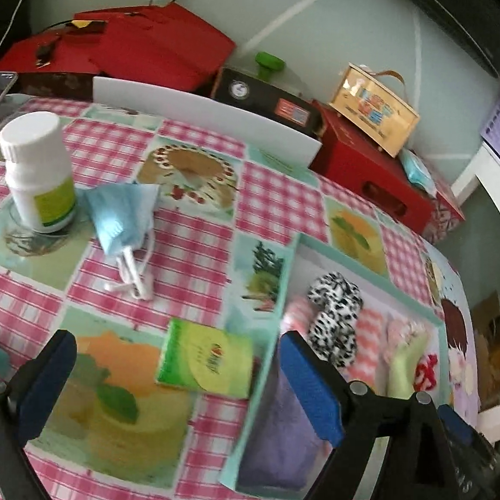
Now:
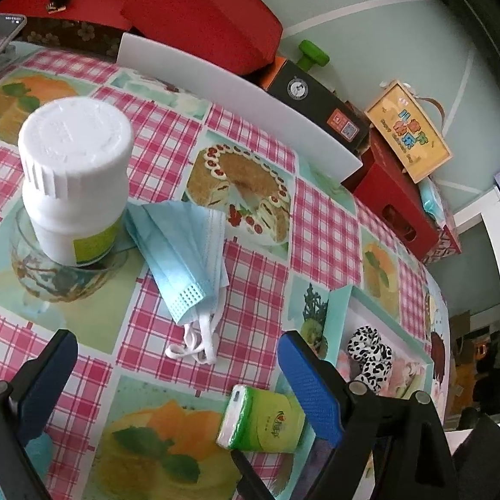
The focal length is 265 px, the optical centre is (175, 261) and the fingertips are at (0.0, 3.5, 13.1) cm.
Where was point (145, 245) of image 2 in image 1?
[94, 212]
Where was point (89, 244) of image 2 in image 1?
[47, 204]
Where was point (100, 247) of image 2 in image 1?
[58, 209]
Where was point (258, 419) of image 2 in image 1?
[187, 347]
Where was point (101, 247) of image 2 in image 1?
[59, 210]
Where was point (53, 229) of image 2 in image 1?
[19, 189]
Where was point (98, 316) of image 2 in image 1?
[57, 264]
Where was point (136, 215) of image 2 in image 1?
[90, 195]
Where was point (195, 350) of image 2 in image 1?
[128, 284]
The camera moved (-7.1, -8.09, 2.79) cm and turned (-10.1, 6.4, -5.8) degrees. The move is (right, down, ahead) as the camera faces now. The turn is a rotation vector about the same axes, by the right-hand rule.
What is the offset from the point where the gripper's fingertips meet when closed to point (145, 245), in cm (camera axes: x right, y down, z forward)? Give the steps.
Same point in image 1: (94, 212)
Lens distortion: small
With the camera's turn undone = (94, 212) rotated by (10.1, -6.4, 5.8) degrees = (63, 148)
Shift in y = 148 − 245 = -97 px
Pixels from centre = 148 − 261 = -113 px
Depth = (focal length × move down − pixels from centre × move ahead) / shift = (265 × (-8.09) − (-113) × 2.79) / (-97) = (-2143.85 − (-315.27)) / (-97) = -1828.58 / (-97) = 18.9 cm
Right of the camera = (x − centre x) × depth / focal length = (145 − 175) × 18.9 / 265 = -2.1 cm
Down from the camera = (y − centre y) × depth / focal length = (245 − 261) × 18.9 / 265 = -1.1 cm
Offset = (right, down, depth) − fingertips = (-2.1, -1.1, 18.9) − (0.0, 3.5, 13.1) = (-2.1, -4.6, 5.8) cm
Would closing now pinch that exact spot? no
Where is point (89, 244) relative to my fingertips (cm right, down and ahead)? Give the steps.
Same point in image 1: (47, 204)
Lens distortion: too large to triangulate
Depth ≈ 13.7 cm
Right of the camera ≈ -4.6 cm
Down from the camera ≈ -0.9 cm
Offset = (right, down, depth) − fingertips = (-4.6, -0.9, 13.7) − (0.0, 3.5, 13.1) = (-4.6, -4.4, 0.6) cm
Would closing now pinch that exact spot? no
